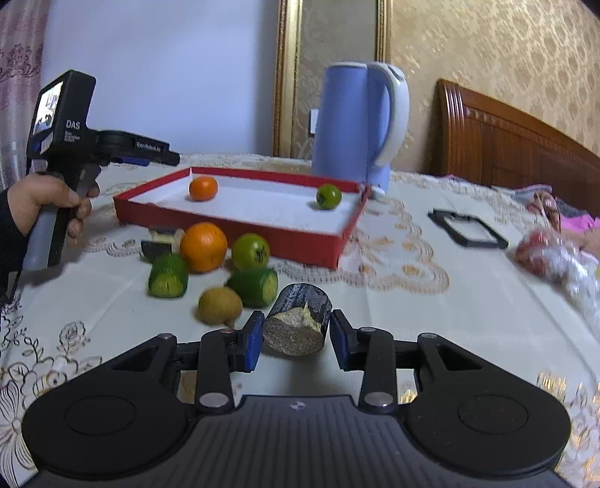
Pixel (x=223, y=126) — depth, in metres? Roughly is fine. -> Approx. 1.02 m
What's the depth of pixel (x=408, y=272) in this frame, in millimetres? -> Approx. 260 mm
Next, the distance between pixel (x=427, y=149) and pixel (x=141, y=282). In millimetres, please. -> Approx. 1152 mm
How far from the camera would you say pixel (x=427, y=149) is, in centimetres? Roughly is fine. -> Approx. 103 cm
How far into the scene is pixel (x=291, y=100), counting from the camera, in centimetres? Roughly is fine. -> Approx. 89 cm
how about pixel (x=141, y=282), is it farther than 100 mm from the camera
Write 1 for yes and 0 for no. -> 1
